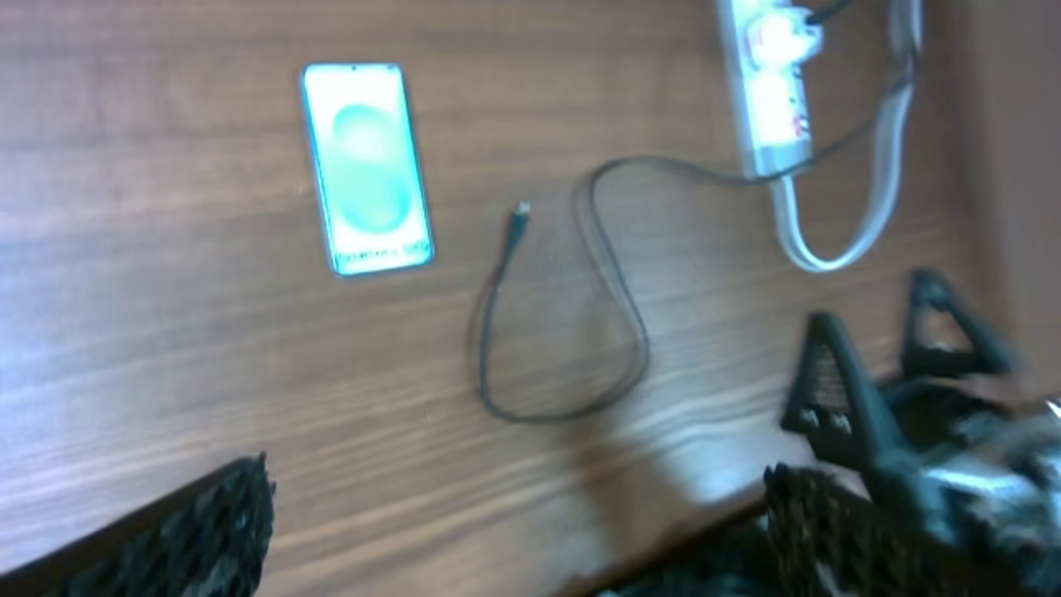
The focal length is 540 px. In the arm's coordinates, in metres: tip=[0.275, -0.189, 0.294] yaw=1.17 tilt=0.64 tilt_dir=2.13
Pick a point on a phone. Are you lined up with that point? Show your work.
Phone: at (358, 115)
Where the gripper would land if lowered vertically: (357, 368)
Error right in the image: about -0.005 m
Error up in the image: about 0.183 m
Image right, in the arm's axes = (cos(yaw), sin(yaw)) = (cos(1.17), sin(1.17)) = (0.390, 0.921)
Image up, in the arm's axes = (-sin(yaw), cos(yaw)) = (-0.921, 0.390)
Move = error right * image right + error up * image up = -0.005 * (0.390, 0.921) + 0.183 * (-0.921, 0.390) = (-0.170, 0.067) m
Target = tip + move = (0.275, -0.189) + (-0.170, 0.067) = (0.105, -0.122) m
Length of the move = sqrt((-0.170)^2 + 0.067^2) = 0.183 m
Lined up (within 0.02 m)? 0.183 >= 0.02, so no
